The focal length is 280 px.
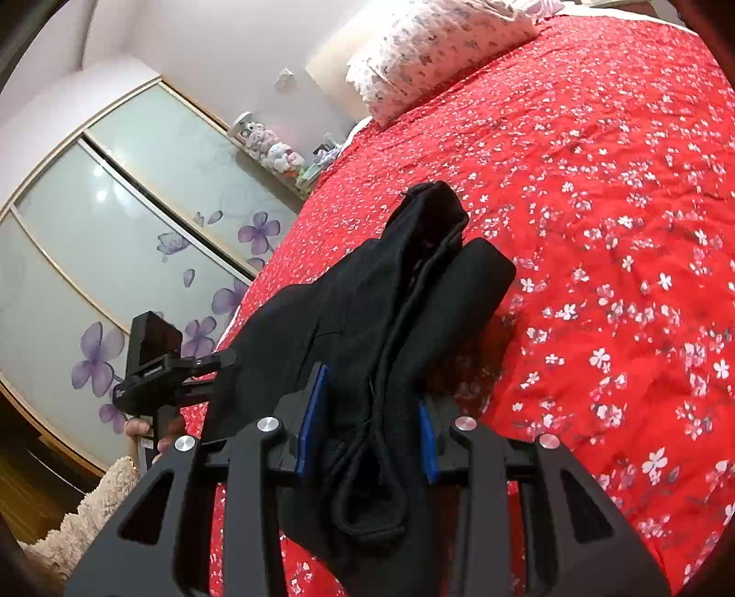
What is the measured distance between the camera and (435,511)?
84 mm

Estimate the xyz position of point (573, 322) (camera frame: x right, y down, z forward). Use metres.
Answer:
(0.104, 0.012, 0.117)

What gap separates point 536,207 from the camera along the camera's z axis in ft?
0.609

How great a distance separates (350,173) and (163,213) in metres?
1.456

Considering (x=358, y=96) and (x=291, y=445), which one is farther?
(x=358, y=96)

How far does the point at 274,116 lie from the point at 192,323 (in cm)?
156.2

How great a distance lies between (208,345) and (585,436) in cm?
183.2

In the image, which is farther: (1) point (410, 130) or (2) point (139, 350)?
(1) point (410, 130)

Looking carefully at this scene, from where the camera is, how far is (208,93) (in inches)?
62.03

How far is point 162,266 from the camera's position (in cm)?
142.9

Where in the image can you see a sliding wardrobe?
[115,221]

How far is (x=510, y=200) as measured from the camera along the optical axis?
0.215m

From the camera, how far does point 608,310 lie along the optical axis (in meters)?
0.104

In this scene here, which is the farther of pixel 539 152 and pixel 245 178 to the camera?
pixel 245 178

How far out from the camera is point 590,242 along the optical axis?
0.432 ft

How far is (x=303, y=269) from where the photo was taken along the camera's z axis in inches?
21.87

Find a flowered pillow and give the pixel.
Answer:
(427, 51)

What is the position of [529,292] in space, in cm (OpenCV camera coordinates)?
(9.5, -0.4, 14.9)

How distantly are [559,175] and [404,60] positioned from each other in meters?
0.827

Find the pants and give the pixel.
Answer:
(414,294)
